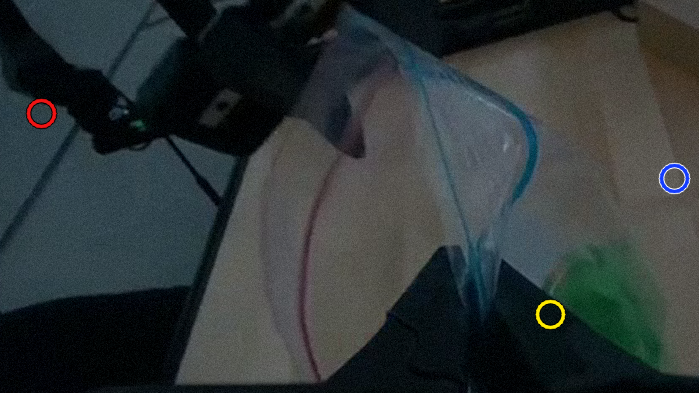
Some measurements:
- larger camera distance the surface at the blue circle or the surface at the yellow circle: the surface at the blue circle
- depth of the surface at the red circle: 311.4 centimeters
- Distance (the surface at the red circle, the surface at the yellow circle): 351.0 centimeters
